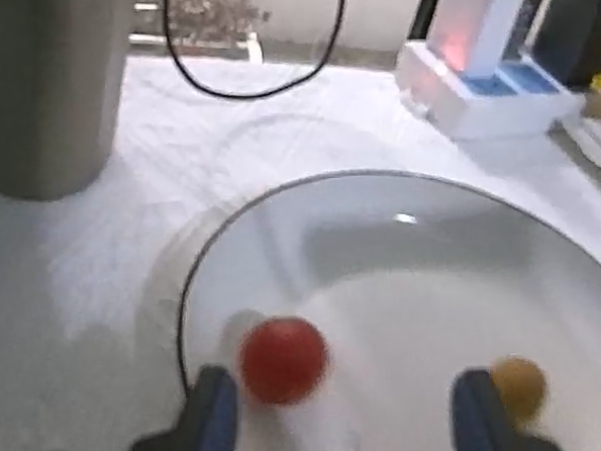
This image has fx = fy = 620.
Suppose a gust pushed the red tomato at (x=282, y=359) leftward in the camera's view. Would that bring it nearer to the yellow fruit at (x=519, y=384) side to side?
No.
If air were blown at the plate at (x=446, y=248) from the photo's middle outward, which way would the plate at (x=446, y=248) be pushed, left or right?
Right.
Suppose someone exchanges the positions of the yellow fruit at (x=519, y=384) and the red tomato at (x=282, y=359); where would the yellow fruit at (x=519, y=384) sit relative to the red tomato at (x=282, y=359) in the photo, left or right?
Left.
